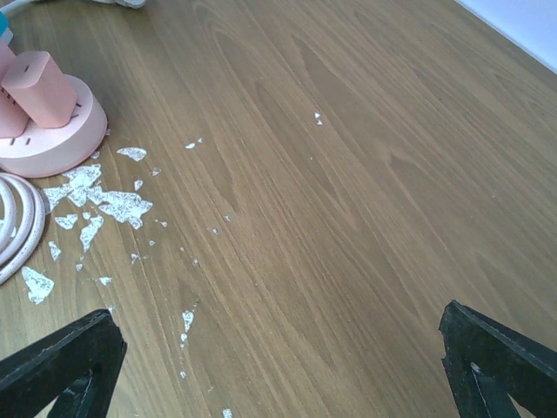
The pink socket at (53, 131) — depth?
I'd say 27.8 cm.
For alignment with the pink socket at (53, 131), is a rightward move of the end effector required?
no
